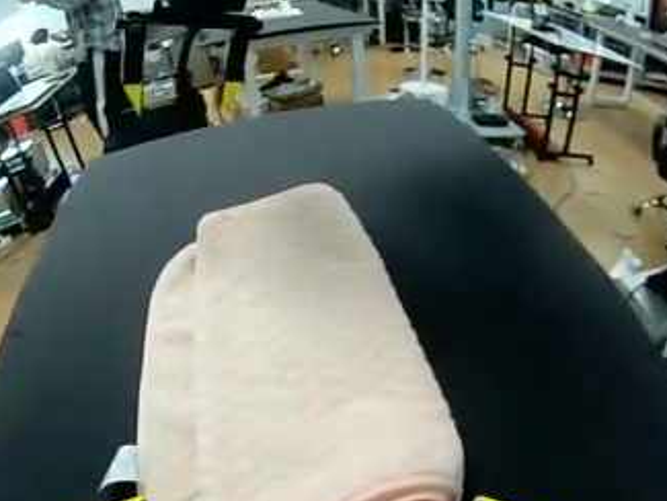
- Please report the distance between the lens and pixel x=169, y=241.
a. 0.77m b. 0.31m c. 0.20m d. 0.49m
- d
- Distance of pixel x=405, y=179 from camera < 1m?
a. Yes b. No
- a
- Checking: how far is pixel x=438, y=128 from pixel x=351, y=302?
a. 0.69m b. 0.47m
- b
